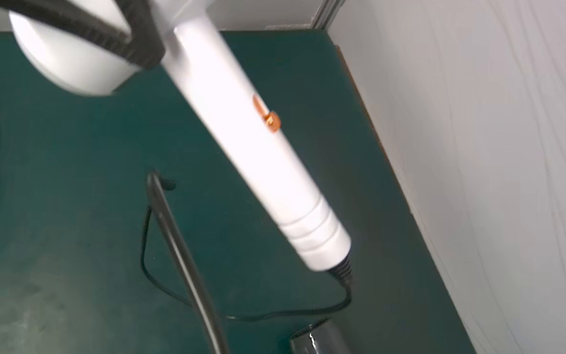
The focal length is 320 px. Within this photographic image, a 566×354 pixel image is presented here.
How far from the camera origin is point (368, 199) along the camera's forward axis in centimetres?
66.8

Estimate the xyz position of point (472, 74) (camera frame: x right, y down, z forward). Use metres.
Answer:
(0.296, -0.150, 0.598)

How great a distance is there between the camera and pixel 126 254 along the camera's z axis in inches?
17.15

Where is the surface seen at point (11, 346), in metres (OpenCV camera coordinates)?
(-0.333, 0.195, 0.333)

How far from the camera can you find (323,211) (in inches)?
8.34

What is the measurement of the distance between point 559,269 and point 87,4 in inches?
24.83

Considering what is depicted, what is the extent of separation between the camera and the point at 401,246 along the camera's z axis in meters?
0.645

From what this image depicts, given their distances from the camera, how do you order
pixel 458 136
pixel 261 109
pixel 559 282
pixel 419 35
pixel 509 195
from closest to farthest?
pixel 261 109, pixel 559 282, pixel 509 195, pixel 458 136, pixel 419 35

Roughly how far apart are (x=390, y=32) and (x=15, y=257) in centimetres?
76.3

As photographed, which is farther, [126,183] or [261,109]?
[126,183]

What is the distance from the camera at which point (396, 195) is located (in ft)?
2.303

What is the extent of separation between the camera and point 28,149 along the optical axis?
44.4 cm

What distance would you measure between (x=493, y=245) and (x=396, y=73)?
1.130 ft

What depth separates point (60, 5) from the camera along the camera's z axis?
4.91 inches

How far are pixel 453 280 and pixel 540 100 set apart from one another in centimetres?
30.5

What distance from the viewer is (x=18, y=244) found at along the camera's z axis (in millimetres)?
383

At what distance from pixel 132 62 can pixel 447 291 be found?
2.174ft

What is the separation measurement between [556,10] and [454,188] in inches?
10.34

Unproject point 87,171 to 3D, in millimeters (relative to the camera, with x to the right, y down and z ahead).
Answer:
(-310, -10, 467)

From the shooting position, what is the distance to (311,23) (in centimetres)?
83.0

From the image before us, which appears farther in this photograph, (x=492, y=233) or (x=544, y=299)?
(x=492, y=233)

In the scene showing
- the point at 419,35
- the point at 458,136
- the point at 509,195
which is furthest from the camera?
the point at 419,35
